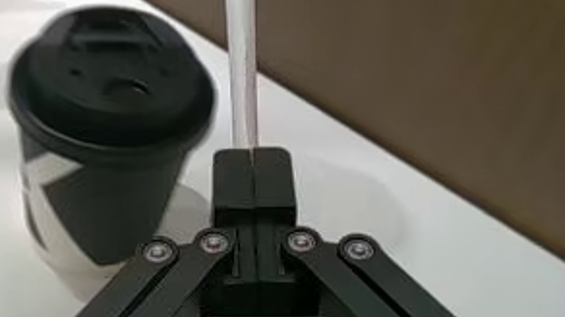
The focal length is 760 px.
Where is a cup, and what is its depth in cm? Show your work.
Location: (109, 91)
Opposite edges: (22, 141), (200, 141)
Span in the image = 200 - 22 = 178 px
Physical span: about 7.2 cm
Depth = focal length * physical span / span in the image = 760 * 7.2 / 178 = 30.7 cm
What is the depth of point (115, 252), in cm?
34.4
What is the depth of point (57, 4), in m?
0.536
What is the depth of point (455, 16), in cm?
41.6
